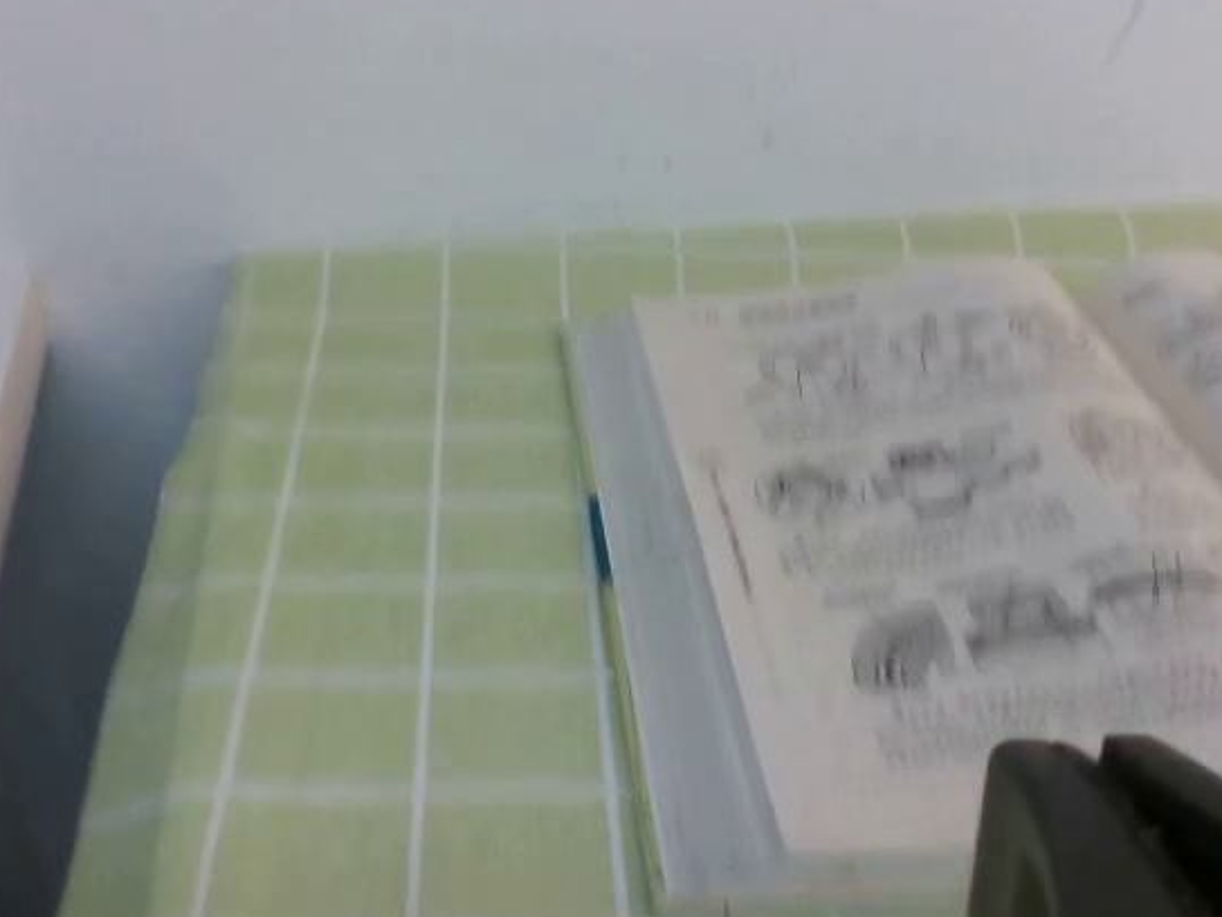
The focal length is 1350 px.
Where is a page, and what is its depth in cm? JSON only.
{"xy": [976, 547], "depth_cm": 40.0}
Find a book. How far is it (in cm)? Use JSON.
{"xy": [942, 511], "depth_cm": 41.5}
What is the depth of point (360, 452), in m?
0.474
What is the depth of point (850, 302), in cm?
52.1
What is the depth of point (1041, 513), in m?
0.409
